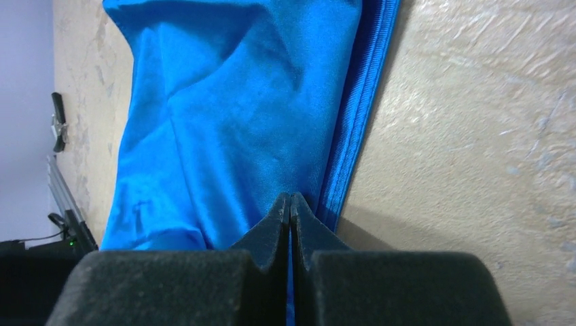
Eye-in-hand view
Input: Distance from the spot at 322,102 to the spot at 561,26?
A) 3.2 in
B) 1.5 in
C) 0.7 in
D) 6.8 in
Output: A
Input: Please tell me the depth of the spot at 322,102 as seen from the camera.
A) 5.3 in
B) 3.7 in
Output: A
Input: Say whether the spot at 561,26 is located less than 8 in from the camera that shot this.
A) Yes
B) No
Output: A
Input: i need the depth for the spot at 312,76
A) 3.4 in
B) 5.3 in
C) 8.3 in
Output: B
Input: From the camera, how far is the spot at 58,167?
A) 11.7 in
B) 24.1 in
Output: B
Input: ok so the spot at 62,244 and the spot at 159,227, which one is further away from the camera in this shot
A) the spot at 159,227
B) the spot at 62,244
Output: B
